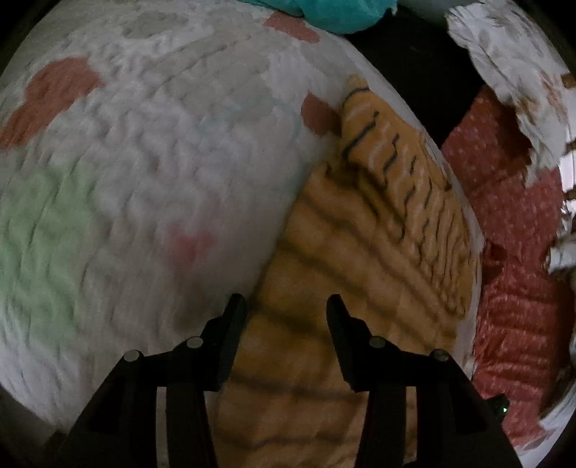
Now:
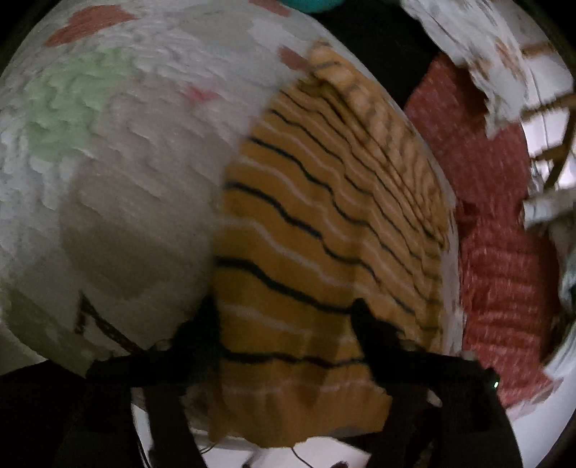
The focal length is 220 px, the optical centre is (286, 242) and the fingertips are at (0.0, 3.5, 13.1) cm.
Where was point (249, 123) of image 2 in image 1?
[256, 281]
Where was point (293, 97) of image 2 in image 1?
[318, 199]
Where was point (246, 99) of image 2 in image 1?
[253, 230]
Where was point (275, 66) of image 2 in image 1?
[296, 139]
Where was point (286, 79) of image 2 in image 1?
[310, 164]
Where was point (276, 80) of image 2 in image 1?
[297, 170]
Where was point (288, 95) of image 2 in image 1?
[311, 201]
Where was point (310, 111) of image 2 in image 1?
[337, 222]
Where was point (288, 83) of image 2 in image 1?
[313, 173]
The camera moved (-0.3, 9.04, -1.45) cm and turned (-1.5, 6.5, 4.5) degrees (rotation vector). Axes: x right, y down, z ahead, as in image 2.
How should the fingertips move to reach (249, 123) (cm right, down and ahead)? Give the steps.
Same point in image 1: (256, 281)
Lens distortion: too large to triangulate
Depth ≈ 12.1 cm
Right of the camera ≈ -2.3 cm
Down from the camera ≈ -7.4 cm
From the fingertips = (right, down, depth) - fingertips = (-2.3, -7.4, 12.1) - (0.0, 3.5, 13.1) = (-2.3, -10.9, -1.0) cm
Between the fingers? no
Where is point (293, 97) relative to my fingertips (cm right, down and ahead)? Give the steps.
Same point in image 1: (318, 199)
Lens distortion: too large to triangulate
Depth ≈ 15.9 cm
Right of the camera ≈ 0.6 cm
Down from the camera ≈ -12.4 cm
From the fingertips = (right, down, depth) - fingertips = (0.6, -12.4, 15.9) - (0.0, 3.5, 13.1) = (0.6, -15.9, 2.8) cm
Between the fingers? no
